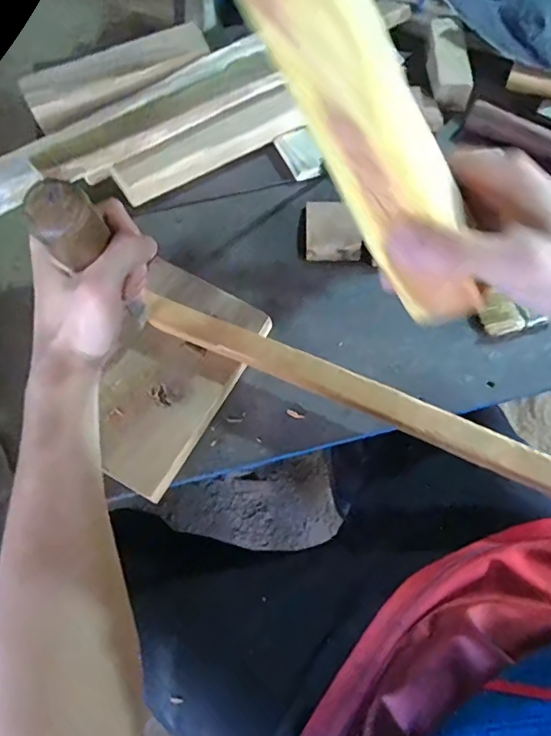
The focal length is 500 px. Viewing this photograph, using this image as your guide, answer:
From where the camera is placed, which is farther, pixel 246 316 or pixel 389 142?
pixel 246 316

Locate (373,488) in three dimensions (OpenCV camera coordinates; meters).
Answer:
(0.092, 0.113, 0.465)

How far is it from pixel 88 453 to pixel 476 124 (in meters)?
0.579

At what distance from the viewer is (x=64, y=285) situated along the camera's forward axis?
29.5 cm

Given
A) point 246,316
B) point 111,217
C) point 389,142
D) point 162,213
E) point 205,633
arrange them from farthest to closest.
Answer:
point 162,213 → point 246,316 → point 205,633 → point 111,217 → point 389,142

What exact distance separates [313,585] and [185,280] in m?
0.321

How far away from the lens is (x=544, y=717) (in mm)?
270

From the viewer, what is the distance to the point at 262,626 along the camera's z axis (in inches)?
16.57

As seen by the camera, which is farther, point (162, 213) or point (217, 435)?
point (162, 213)

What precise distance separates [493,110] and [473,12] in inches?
6.31

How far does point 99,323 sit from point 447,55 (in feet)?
1.955

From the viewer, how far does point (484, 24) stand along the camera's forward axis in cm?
63.4

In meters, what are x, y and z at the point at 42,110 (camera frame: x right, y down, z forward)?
(-0.289, -0.319, 0.614)

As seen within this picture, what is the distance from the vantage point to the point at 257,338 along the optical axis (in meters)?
0.448

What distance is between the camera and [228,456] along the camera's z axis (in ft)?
1.487

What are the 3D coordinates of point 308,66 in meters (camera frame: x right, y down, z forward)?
(0.014, -0.126, 0.207)

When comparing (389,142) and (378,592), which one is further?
(378,592)

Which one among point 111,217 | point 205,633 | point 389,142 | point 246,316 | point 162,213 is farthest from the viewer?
point 162,213

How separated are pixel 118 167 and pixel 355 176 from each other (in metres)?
0.416

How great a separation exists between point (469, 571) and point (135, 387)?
322 mm

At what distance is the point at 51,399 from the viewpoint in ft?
0.969

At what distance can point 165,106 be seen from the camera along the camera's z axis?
0.691 meters

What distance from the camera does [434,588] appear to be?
0.382m
